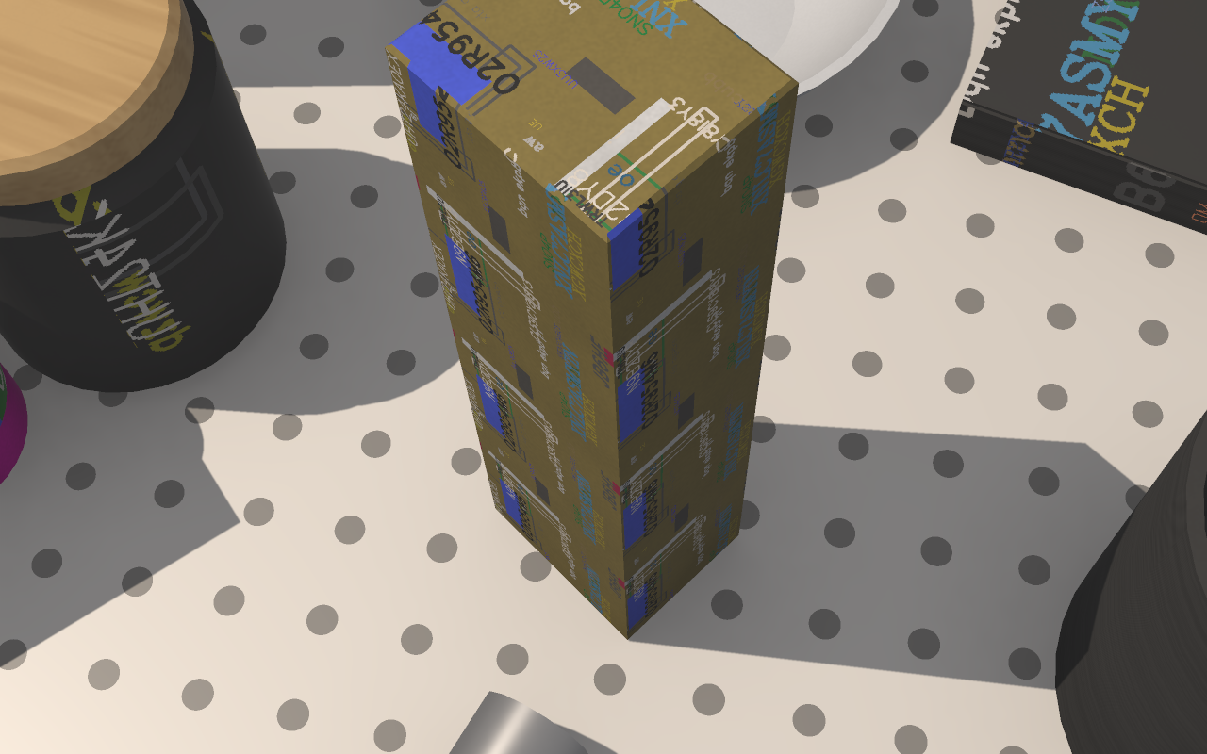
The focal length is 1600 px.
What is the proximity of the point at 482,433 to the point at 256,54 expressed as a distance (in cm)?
16.6

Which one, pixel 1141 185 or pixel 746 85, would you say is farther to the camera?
pixel 1141 185

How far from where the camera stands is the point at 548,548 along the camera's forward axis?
0.373 meters

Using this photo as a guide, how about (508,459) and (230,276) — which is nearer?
(508,459)

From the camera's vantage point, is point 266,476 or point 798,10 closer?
point 266,476

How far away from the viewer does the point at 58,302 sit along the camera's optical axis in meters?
0.359

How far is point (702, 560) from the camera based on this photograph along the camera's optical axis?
14.78 inches

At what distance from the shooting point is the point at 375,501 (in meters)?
0.392

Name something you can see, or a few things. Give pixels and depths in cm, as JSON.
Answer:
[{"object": "box", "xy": [603, 269], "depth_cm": 22.1}]

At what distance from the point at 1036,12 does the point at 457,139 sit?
249mm

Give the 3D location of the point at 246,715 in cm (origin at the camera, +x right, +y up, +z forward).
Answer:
(-8.2, -7.8, 36.9)

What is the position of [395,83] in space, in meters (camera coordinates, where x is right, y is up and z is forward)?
(-0.031, 0.043, 0.236)

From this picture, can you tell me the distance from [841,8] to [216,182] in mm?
180

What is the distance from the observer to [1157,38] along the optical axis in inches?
16.71

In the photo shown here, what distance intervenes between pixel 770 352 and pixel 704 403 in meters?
0.117

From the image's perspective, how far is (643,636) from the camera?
37.5 cm

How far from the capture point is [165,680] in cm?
37.4

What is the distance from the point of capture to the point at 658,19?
229 mm
